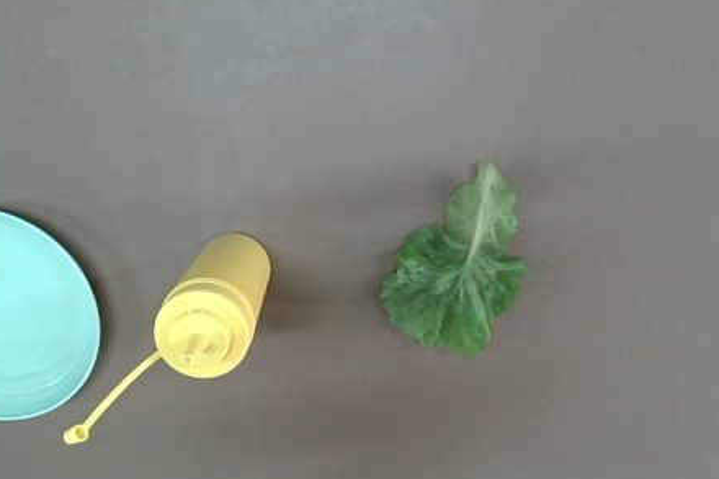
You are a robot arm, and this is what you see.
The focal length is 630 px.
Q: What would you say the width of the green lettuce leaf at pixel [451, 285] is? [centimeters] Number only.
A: 10.6
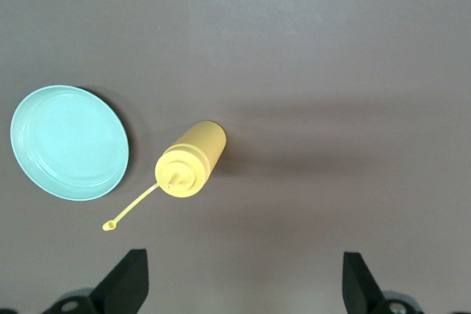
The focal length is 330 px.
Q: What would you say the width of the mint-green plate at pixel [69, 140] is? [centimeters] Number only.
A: 19.7
